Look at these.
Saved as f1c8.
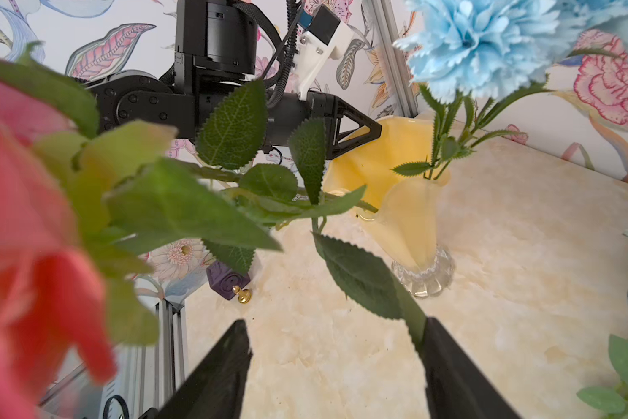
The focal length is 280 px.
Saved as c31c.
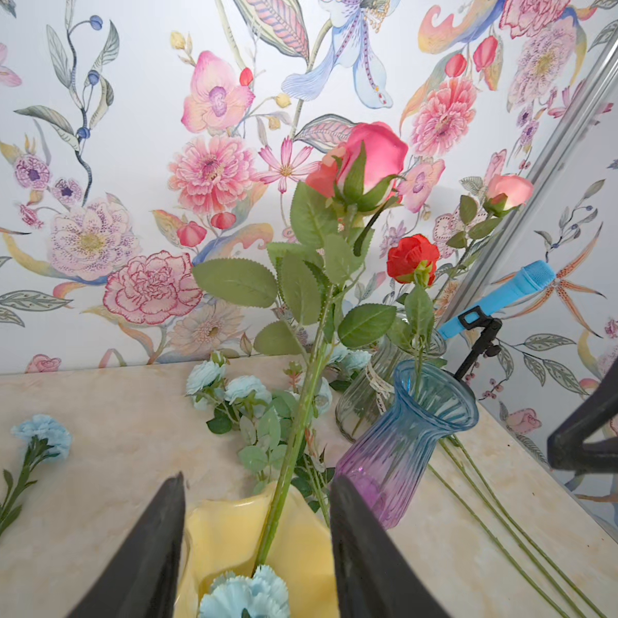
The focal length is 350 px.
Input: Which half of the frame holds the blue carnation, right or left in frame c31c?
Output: left
